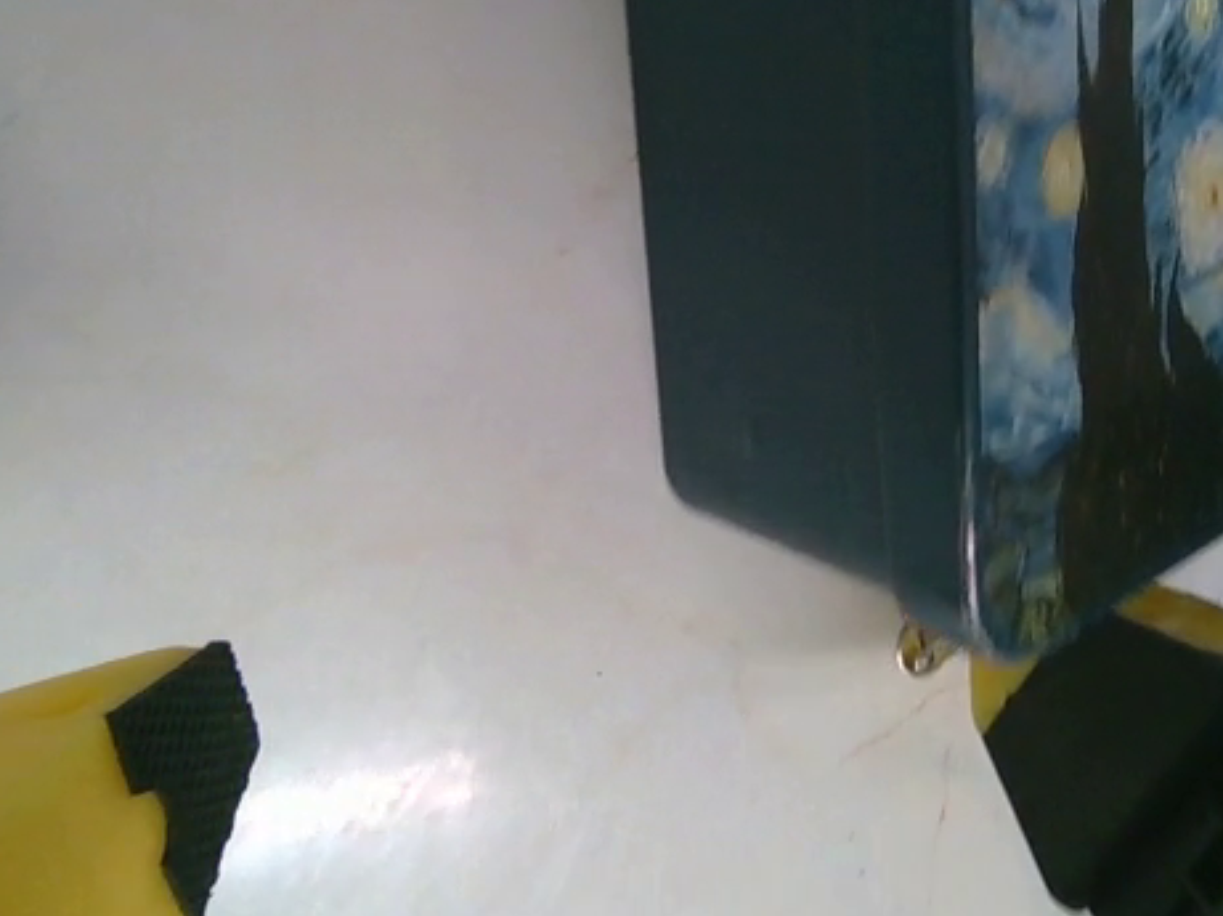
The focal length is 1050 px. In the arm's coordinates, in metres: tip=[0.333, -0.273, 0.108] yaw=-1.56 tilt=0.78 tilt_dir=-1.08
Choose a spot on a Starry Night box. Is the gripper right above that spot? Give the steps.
Starry Night box: pixel (1049, 17)
Where the gripper would land: (375, 489)
Error right in the image ≈ 0.058 m
Error up in the image ≈ 0.066 m
Image right, in the arm's axes = (cos(yaw), sin(yaw)) = (cos(-1.56), sin(-1.56)) = (0.011, -1.000)
Image up, in the arm's axes = (-sin(yaw), cos(yaw)) = (1.000, 0.011)
Move = error right × image right + error up × image up = 0.058 × (0.011, -1.000) + 0.066 × (1.000, 0.011) = (0.067, -0.057) m
Goal = tip + move = (0.333, -0.273) + (0.067, -0.057) = (0.400, -0.330) m
Length of the move = √(0.067² + (-0.057)²) = 0.088 m
Lined up (within 0.02 m)? 0.088 ≥ 0.02, so no
